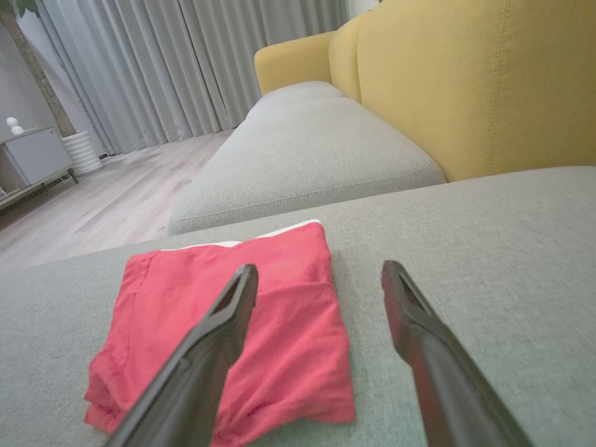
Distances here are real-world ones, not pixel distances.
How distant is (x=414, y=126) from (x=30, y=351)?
0.795 m

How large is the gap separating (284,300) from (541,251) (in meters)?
0.209

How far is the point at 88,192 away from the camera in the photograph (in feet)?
7.910

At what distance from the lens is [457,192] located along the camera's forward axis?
1.195 feet

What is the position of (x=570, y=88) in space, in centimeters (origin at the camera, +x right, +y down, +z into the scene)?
(39.9, -20.0, 43.1)

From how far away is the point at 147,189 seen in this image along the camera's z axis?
2121mm

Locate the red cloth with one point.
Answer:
(178, 304)

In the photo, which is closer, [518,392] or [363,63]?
[518,392]

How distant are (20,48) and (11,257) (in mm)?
2157

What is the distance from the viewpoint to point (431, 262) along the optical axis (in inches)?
9.64

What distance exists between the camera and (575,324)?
16.8 centimetres

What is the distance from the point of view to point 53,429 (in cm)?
18.5

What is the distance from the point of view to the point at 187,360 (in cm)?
6.9

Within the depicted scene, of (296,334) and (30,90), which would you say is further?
(30,90)

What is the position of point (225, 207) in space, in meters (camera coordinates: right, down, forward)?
(-0.137, -0.029, 0.590)

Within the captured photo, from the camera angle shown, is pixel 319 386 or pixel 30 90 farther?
pixel 30 90

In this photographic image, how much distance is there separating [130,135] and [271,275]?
4098 mm

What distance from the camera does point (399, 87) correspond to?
84.3 centimetres
